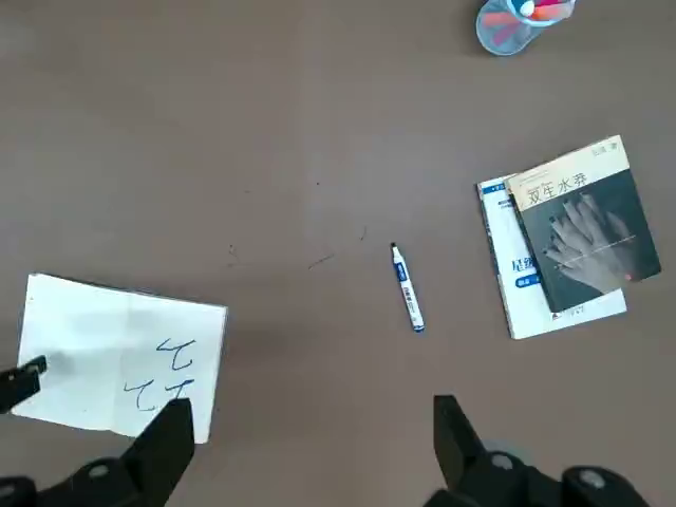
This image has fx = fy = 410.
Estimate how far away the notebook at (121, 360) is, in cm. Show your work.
Real size ≈ 29.1 cm
Edge pixels: (20, 344), (216, 375)
Size in pixels = √((216 − 20)² + (375 − 344)²) = 198 px
Distance from the camera = focal length × real size / size in pixels = 410 × 29.1 / 198 = 60.3 cm
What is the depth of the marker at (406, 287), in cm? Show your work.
Real size ≈ 13.7 cm
Edge pixels: (393, 243), (420, 332)
Size in pixels = √((420 − 393)² + (332 − 243)²) = 93 px
Distance from the camera = focal length × real size / size in pixels = 410 × 13.7 / 93 = 60.4 cm
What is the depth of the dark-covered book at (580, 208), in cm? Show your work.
Real size ≈ 20.8 cm
Edge pixels: (562, 156), (609, 292)
Size in pixels = √((609 − 562)² + (292 − 156)²) = 144 px
Distance from the camera = focal length × real size / size in pixels = 410 × 20.8 / 144 = 59.2 cm
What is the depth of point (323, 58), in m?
0.577
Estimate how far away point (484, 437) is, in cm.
62.6
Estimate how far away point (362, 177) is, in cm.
59.2
